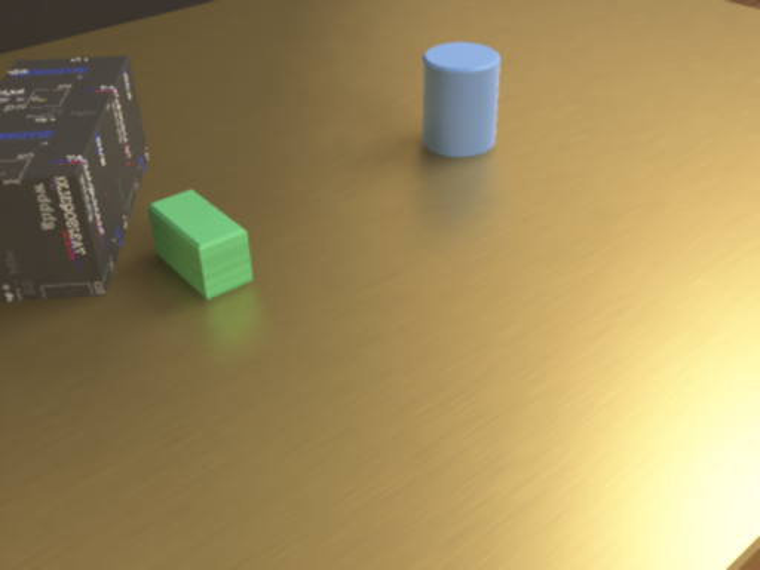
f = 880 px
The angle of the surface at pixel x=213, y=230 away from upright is 89°.
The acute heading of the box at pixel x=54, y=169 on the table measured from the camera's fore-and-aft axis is 4°.
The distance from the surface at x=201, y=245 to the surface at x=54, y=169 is 6.3 centimetres.
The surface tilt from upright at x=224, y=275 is 0°.
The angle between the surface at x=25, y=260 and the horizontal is 90°.
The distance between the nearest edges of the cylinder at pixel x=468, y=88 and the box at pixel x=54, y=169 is 15.0 centimetres.
